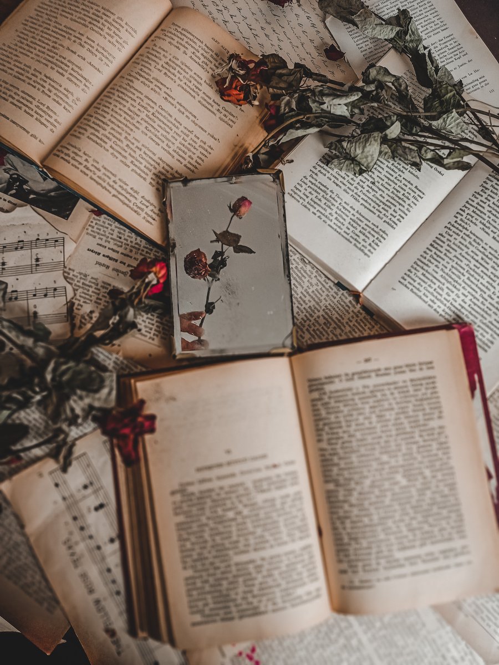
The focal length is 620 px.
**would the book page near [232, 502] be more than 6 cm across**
Yep.

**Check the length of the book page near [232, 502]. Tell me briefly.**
Measured end to end, the book page near [232, 502] is approximately 19.5 cm.

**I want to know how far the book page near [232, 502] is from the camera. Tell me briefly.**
Measured from the camera, the book page near [232, 502] is 44.6 cm away.

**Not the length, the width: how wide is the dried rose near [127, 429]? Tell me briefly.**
The physical width of the dried rose near [127, 429] comes out to 4.0 cm.

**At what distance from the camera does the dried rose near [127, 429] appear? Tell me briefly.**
Looking through the camera, the dried rose near [127, 429] is about 43.2 cm away.

